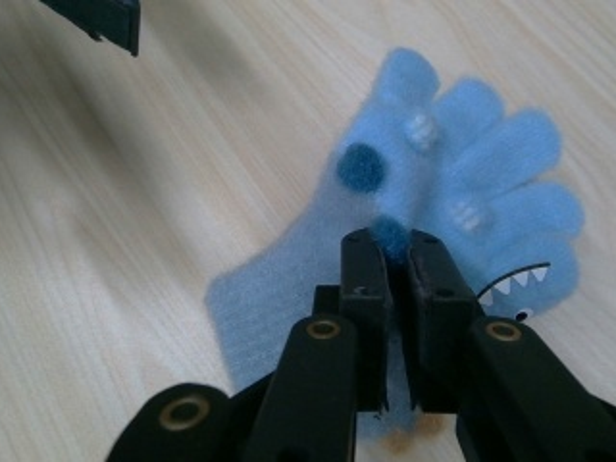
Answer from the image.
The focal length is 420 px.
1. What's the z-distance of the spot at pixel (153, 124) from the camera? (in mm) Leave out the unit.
200
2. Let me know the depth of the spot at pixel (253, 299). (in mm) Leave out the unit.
169
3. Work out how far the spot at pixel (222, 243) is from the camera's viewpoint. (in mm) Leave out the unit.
180
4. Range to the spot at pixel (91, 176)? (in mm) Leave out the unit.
198
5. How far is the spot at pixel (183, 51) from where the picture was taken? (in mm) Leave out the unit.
208
